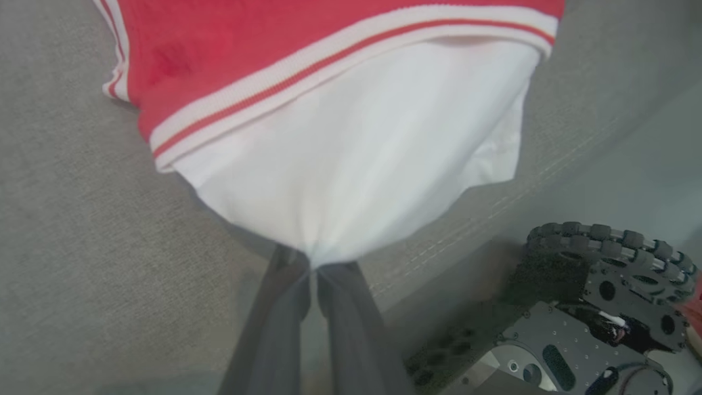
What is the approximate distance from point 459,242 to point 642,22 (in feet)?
0.782

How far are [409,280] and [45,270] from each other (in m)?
0.174

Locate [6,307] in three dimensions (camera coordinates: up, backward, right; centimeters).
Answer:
(-4.7, -12.4, -14.7)

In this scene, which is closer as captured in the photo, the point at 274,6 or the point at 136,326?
the point at 136,326

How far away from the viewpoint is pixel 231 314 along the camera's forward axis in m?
0.154

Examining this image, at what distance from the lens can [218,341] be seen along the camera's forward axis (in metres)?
0.151

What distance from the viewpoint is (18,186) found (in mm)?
130

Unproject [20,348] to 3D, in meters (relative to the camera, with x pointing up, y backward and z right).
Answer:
(-0.065, -0.125, -0.141)

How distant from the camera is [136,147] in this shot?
5.78 inches

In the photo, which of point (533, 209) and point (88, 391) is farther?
point (533, 209)

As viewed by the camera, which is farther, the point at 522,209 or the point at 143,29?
the point at 522,209

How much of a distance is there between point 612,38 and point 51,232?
368 mm

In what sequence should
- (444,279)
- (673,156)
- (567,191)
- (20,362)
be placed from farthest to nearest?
1. (673,156)
2. (567,191)
3. (444,279)
4. (20,362)

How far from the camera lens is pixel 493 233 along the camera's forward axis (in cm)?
20.4

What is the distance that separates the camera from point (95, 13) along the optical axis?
0.148 metres

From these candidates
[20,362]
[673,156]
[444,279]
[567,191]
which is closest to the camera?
[20,362]

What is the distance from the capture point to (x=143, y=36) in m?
0.142

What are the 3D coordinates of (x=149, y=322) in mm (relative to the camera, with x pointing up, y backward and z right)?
(-57, -142, -91)

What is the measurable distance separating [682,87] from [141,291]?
40.0 cm

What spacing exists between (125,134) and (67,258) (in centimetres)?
6.1

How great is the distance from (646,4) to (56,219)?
419 mm

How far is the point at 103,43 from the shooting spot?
5.79 inches

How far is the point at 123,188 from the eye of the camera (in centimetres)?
14.3
